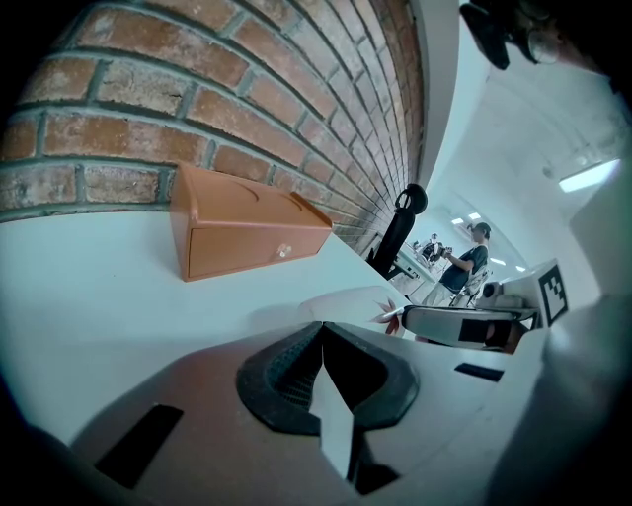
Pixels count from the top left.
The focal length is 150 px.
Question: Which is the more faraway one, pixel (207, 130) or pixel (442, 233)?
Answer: pixel (442, 233)

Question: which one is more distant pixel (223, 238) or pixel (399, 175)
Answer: pixel (399, 175)

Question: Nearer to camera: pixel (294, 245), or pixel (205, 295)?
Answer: pixel (205, 295)

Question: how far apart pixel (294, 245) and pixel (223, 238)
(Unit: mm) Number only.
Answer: 115

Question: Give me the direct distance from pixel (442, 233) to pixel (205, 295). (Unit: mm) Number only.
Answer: 4726

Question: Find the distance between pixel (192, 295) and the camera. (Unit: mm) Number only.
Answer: 116

